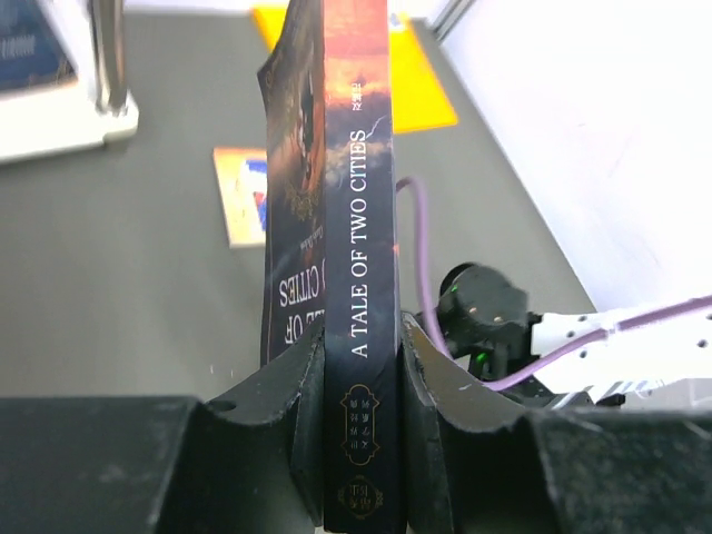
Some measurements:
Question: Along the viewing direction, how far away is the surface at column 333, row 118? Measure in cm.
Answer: 13.1 centimetres

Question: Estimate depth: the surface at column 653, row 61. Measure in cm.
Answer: 65.8 centimetres

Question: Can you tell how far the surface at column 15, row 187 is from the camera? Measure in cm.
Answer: 42.5 centimetres

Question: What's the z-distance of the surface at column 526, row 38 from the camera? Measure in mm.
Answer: 794 millimetres

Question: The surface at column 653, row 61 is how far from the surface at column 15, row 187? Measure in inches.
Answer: 33.8 inches

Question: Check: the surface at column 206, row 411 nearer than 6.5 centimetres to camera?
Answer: yes

